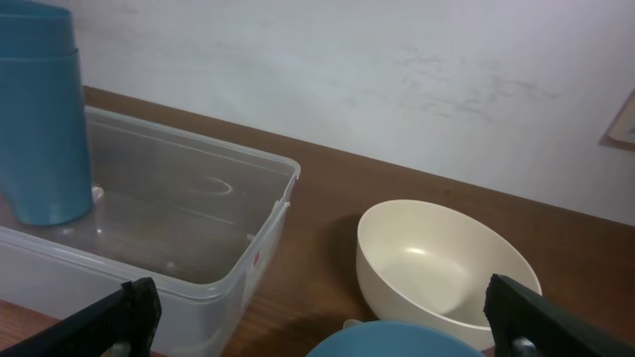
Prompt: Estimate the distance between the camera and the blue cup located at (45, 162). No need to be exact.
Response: Looks like 11 in.

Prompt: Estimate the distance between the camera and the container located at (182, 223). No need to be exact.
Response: Looks like 15 in.

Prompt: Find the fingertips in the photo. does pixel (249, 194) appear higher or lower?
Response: In the photo, pixel (249, 194) appears higher than the fingertips.

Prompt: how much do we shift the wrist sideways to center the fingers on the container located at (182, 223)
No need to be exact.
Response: Roughly 6 in to the left for the container located at (182, 223).

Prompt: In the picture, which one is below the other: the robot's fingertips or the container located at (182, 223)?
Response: The robot's fingertips appear below the container located at (182, 223) in the picture.

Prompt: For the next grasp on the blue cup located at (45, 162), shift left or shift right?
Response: The blue cup located at (45, 162)? left.

